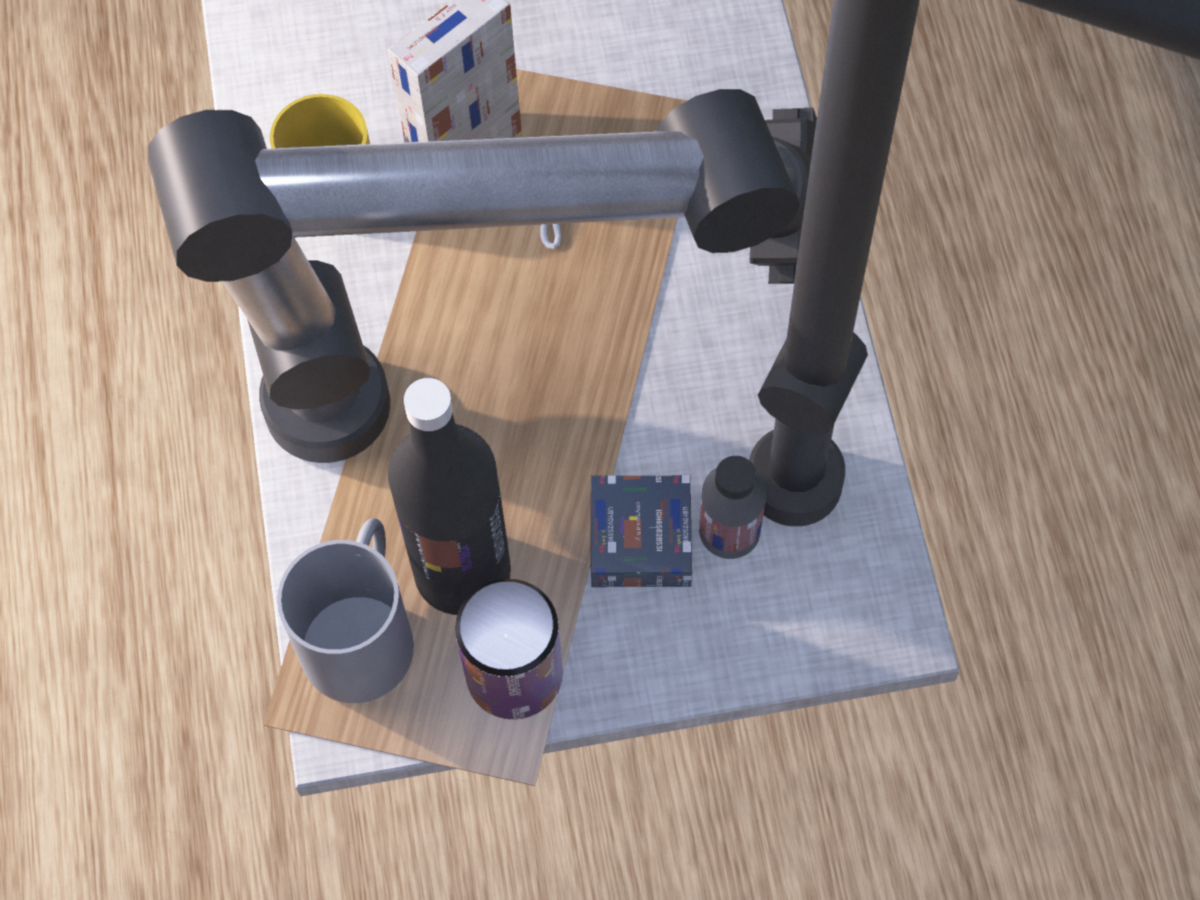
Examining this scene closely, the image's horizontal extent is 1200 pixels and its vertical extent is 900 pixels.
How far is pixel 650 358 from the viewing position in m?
1.695

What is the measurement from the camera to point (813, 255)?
128.8 cm

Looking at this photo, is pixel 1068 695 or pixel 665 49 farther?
pixel 1068 695

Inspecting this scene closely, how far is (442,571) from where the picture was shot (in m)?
1.519

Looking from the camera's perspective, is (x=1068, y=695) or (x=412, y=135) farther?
(x=1068, y=695)

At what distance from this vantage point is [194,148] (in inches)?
52.77

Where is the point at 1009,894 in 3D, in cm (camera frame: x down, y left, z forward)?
(49.8, -45.9, 232.9)

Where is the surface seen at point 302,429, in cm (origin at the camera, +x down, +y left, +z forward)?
(-1.6, 23.4, 163.1)

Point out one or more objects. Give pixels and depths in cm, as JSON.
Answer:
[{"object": "box", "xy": [458, 74], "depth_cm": 163.3}, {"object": "mug", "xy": [345, 615], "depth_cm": 159.9}]

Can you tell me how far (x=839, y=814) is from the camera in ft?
7.775

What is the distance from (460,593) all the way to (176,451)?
110.4cm

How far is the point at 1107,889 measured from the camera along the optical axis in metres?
2.329

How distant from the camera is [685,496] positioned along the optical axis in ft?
5.275

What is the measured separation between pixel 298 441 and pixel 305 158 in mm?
330

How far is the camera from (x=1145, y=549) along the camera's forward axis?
2.500 meters

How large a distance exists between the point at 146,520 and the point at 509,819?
585 mm

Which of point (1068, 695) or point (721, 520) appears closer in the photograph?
point (721, 520)

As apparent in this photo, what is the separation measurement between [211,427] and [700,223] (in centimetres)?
130.7
